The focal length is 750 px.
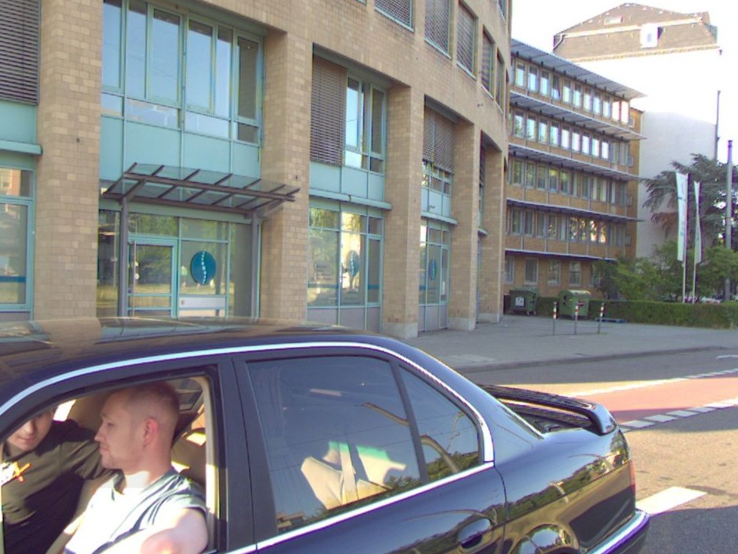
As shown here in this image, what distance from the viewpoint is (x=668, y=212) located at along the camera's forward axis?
2464 inches

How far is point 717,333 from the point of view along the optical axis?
1229 inches

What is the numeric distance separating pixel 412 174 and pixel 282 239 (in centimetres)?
601

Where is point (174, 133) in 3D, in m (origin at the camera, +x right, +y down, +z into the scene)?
(-3.98, -2.82, 14.93)

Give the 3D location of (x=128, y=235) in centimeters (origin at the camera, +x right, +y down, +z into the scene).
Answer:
(-470, -79, 1412)

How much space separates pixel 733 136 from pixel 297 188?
45999mm

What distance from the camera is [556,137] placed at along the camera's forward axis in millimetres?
56477

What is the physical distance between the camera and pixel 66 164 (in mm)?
12336

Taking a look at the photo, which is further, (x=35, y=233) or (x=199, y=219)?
(x=199, y=219)

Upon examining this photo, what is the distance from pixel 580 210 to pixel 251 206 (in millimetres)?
43631

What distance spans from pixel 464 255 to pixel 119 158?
48.2ft

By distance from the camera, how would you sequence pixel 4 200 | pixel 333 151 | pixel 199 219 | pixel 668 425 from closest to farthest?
pixel 668 425 → pixel 4 200 → pixel 199 219 → pixel 333 151

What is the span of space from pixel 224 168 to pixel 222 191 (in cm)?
85

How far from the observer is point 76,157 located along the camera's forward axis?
12.5 metres

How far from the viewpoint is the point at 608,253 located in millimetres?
53089

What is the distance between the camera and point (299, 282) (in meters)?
16.9

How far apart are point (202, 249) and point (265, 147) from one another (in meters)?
2.82

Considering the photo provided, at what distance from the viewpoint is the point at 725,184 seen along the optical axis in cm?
5664

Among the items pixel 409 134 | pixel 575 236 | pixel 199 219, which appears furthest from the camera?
pixel 575 236

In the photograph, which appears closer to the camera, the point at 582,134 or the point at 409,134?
the point at 409,134

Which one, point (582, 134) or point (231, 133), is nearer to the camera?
point (231, 133)

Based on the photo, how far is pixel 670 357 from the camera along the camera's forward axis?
20476 millimetres

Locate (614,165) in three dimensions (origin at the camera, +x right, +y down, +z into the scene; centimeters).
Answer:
(1725, -763, 5687)
